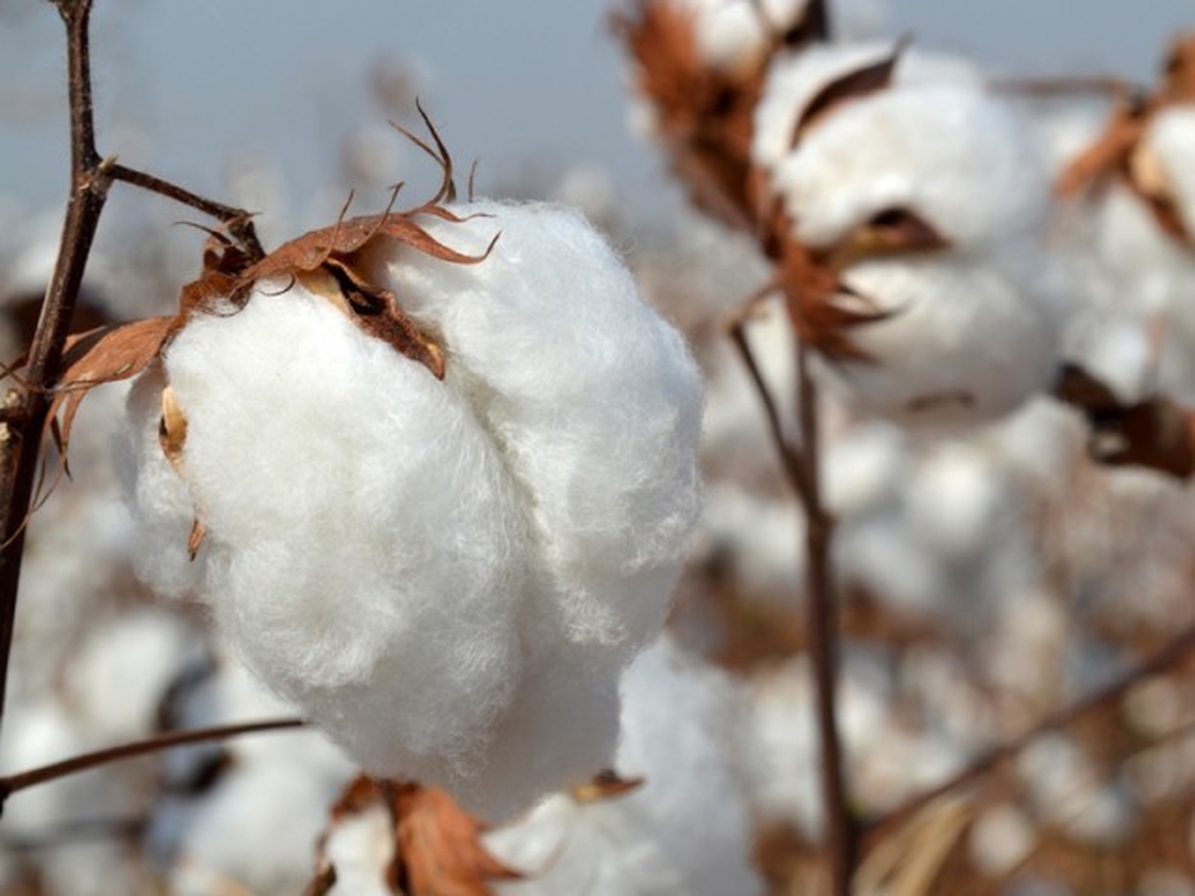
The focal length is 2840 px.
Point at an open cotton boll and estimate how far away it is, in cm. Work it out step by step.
Pixel: (351, 531)
Opposite edges: (247, 307), (467, 773)
Span in the image = sqrt((467 - 247)^2 + (773 - 307)^2) = 515 px
Actual span ≈ 7.0 cm
Distance = focal length * actual span / span in the image = 2840 * 7.0 / 515 = 38.6 cm
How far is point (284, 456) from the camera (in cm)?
38.2
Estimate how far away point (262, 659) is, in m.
0.396
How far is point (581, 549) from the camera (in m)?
0.396
